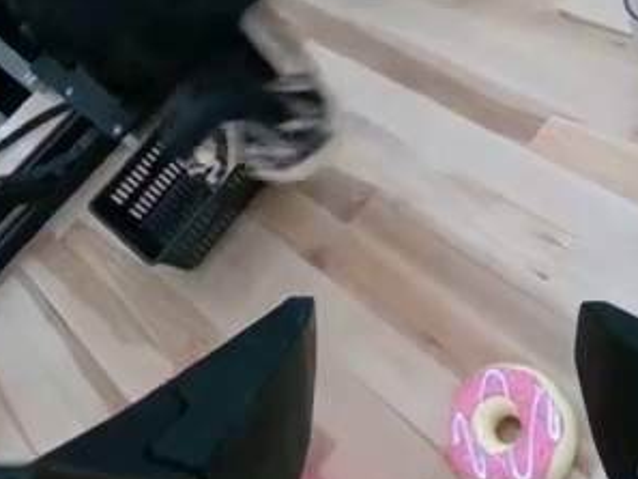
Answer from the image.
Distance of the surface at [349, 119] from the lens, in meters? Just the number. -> 0.631
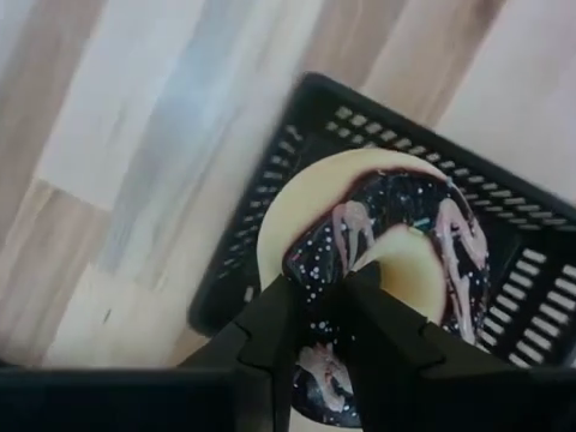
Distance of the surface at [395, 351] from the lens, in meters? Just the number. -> 0.064
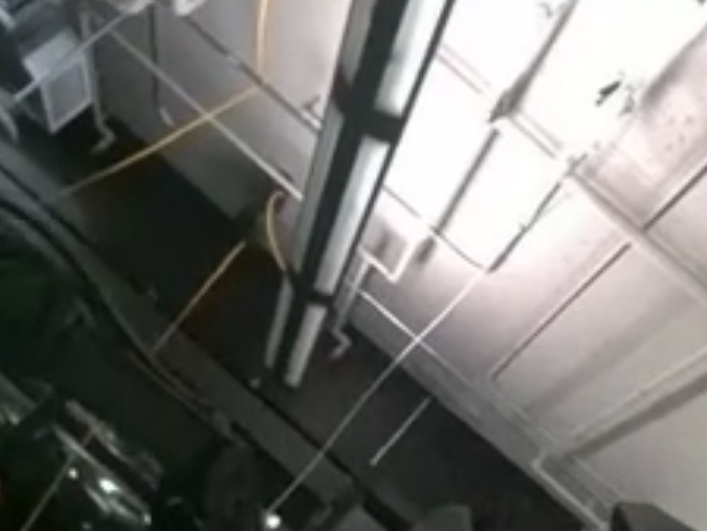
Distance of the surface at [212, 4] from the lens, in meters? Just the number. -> 3.583
